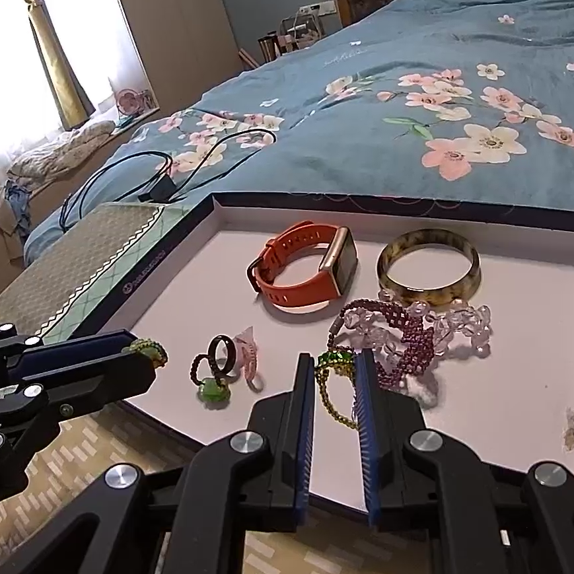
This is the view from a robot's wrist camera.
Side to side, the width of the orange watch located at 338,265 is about 7.0 cm.
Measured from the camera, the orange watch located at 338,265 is 23.5 cm away.
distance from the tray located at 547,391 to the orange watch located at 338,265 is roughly 13.4 cm
